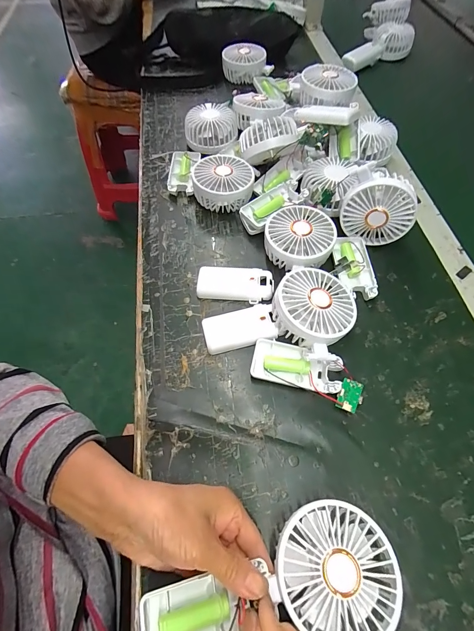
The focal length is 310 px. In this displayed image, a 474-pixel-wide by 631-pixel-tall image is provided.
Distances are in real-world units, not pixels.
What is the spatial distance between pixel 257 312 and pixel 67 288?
1.299 m

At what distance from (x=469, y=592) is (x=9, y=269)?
180.4 cm

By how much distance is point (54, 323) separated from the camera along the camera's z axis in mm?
1304

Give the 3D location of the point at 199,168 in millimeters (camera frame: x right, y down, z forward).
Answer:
(-53, -212, 442)

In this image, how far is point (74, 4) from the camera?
0.885m

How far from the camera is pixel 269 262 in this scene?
0.405 meters

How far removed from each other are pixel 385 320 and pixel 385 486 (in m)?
0.179

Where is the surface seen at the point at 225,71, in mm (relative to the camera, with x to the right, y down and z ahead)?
(-24, -506, 639)

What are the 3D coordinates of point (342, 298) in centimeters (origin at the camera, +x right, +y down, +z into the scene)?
(11.4, -1.8, 33.3)

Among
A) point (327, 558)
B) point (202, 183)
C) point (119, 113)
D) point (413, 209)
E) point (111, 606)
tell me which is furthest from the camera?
point (119, 113)

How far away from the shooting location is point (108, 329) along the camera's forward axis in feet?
4.065

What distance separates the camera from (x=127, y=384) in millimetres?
1064

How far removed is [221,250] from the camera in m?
0.423

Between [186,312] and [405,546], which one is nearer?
[405,546]

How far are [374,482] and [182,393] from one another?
0.665 feet

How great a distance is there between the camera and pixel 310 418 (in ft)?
1.025

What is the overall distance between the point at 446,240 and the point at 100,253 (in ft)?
4.585

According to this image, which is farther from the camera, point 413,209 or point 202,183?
point 202,183

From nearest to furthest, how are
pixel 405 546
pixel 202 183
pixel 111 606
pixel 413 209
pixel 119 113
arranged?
1. pixel 405 546
2. pixel 111 606
3. pixel 413 209
4. pixel 202 183
5. pixel 119 113

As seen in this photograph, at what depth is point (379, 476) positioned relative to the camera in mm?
289

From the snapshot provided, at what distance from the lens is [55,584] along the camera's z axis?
0.912 ft

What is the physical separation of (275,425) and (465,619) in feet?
0.663

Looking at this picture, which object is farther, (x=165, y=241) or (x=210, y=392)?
(x=165, y=241)
